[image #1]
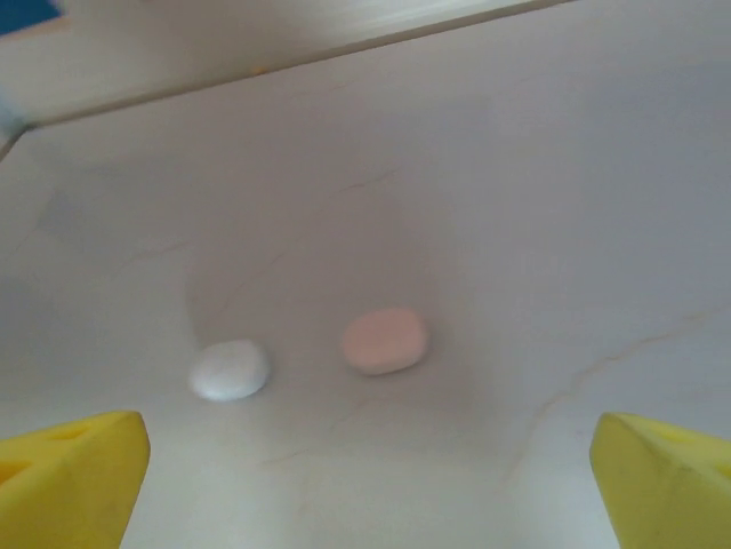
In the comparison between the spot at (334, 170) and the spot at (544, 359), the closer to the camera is the spot at (544, 359).
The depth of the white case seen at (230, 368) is 13 inches.
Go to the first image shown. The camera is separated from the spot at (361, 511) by 11 inches.
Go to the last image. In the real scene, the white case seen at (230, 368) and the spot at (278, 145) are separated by 11 inches, point to point.
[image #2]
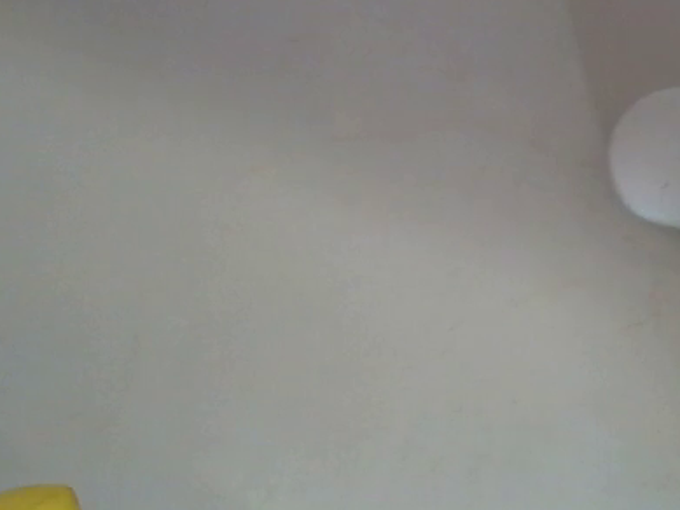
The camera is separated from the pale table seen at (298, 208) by 11 inches.
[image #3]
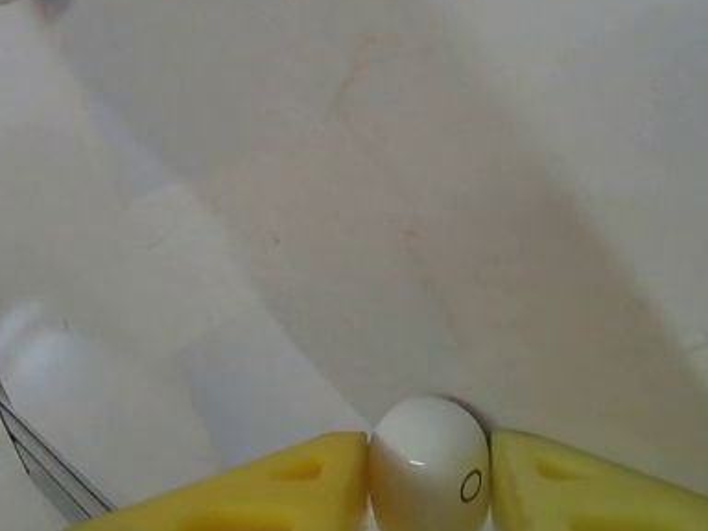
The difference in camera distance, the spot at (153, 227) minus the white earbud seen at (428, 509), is 3 inches.
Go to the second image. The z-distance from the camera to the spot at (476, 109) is 10 inches.
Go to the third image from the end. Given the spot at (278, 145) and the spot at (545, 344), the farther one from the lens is the spot at (278, 145).
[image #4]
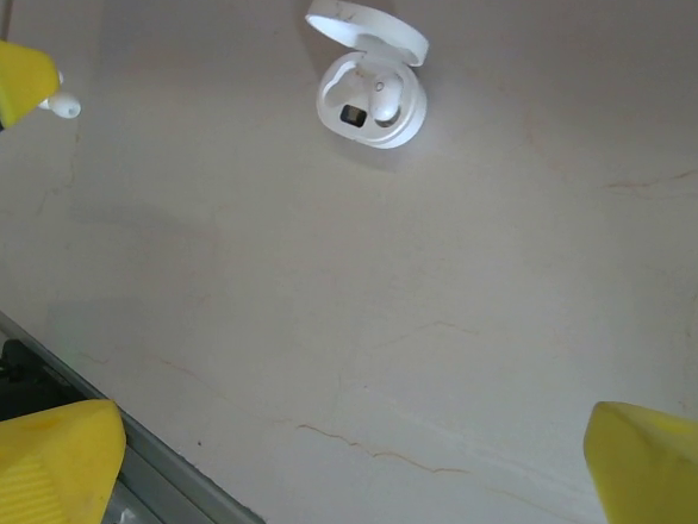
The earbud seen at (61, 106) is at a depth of 10 inches.
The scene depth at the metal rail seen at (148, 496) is 13 inches.
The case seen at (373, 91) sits 8 inches from the camera.
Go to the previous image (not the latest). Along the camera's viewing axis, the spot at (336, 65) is 3 inches out.
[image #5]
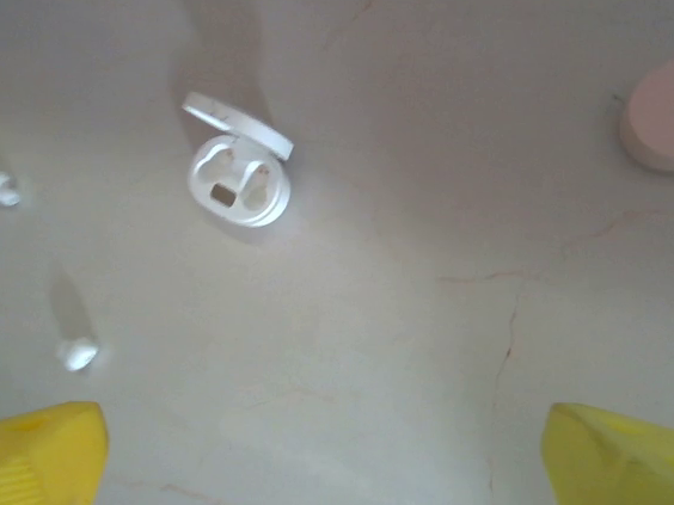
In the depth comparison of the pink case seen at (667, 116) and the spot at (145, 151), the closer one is the pink case seen at (667, 116).
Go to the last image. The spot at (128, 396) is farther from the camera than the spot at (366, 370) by 2 inches.
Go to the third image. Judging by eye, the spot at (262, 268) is 5 inches from the camera.
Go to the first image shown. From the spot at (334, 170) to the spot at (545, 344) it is 10 inches.
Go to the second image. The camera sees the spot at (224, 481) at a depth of 10 inches.
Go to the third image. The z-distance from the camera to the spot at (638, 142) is 2 inches.
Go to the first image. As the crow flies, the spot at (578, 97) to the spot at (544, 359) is 10 inches.
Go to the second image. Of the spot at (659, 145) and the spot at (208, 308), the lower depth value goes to the spot at (659, 145).
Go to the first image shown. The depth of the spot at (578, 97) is 16 inches.
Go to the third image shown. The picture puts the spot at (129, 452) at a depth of 10 inches.
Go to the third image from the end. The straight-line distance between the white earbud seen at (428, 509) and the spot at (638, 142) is 2 inches.
